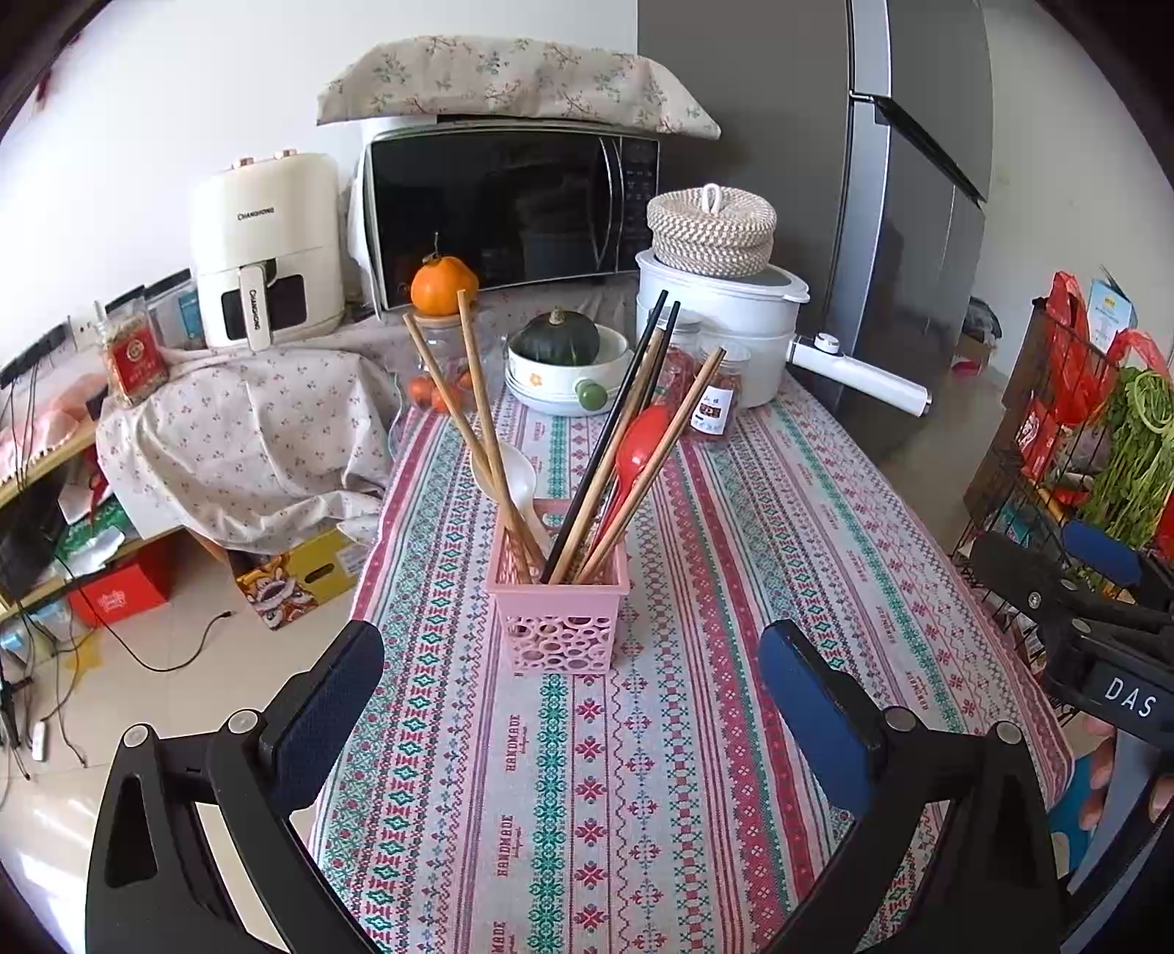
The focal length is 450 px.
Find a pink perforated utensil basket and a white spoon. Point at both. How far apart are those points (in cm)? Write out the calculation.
Pink perforated utensil basket: pixel (560, 627), depth ≈ 25.5 cm
White spoon: pixel (519, 475), depth ≈ 27.2 cm
Gap in the image plane ≈ 9.3 cm
Depth gap = 27.2 - 25.5 = 1.7 cm
Total distance = √(gap in the image plane² + depth gap²) = √(9.3² + 1.7²) = 9.5 cm
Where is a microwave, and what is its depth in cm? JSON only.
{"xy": [527, 200], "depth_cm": 54.6}
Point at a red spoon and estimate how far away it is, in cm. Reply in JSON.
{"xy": [650, 425], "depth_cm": 24.5}
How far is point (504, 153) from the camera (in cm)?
48.0
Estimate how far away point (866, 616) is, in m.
0.32
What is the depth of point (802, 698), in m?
0.08
